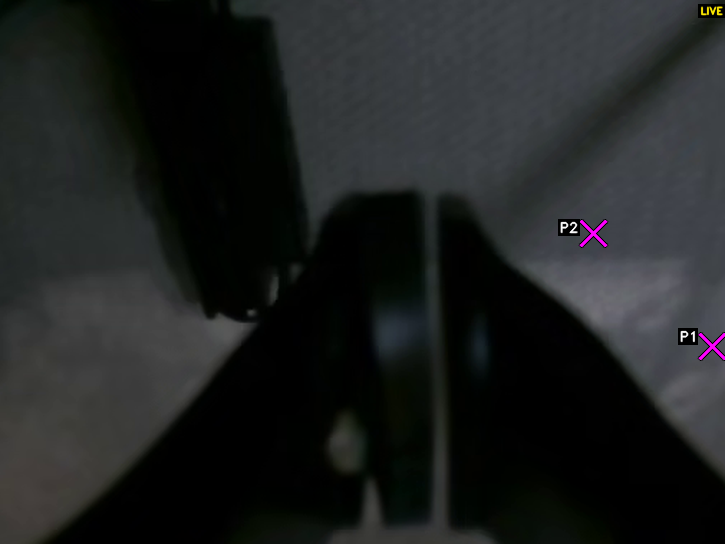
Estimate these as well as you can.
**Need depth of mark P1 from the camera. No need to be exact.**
Depth: 74 cm.

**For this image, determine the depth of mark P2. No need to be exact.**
It's about 67 cm away.

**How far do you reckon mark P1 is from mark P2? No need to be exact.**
Best guess: 19 cm.

